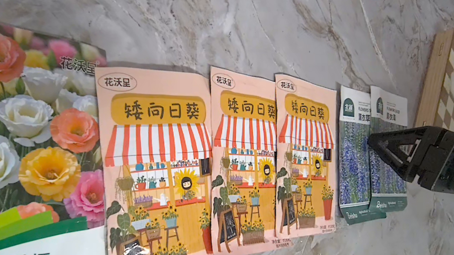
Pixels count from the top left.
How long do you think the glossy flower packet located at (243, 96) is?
17.1 centimetres
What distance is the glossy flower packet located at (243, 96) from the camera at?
29.6 centimetres
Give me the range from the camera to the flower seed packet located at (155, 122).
24.3 centimetres
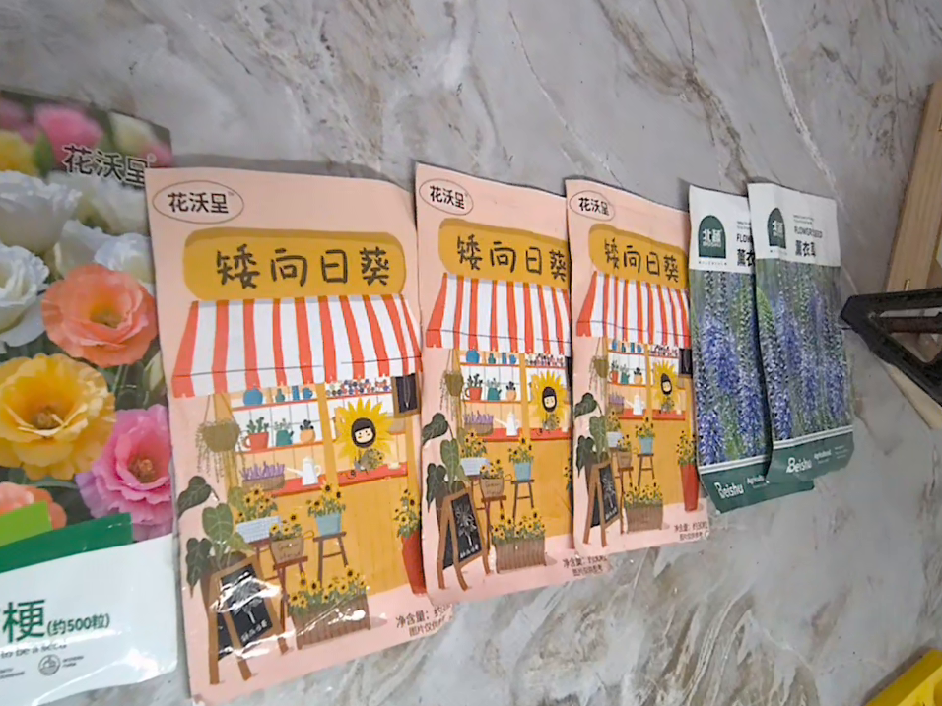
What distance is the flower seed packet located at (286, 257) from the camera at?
24.3 centimetres
